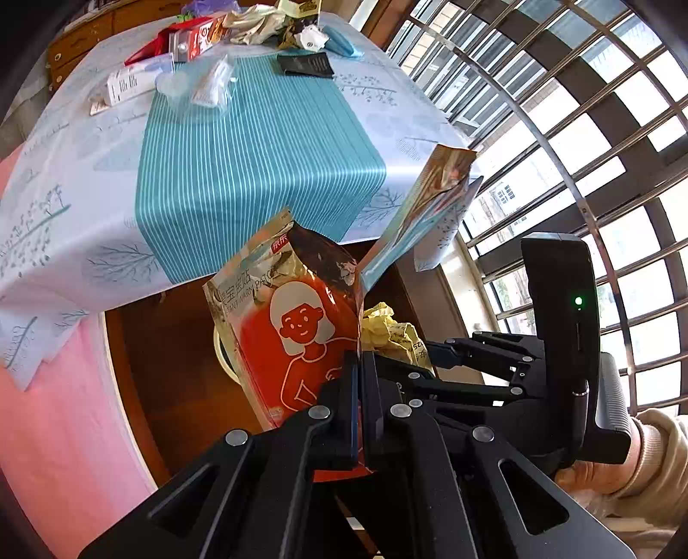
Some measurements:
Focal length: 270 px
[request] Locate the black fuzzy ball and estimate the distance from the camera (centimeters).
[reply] not found
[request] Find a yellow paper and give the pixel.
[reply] column 387, row 331
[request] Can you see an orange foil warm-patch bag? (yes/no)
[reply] yes
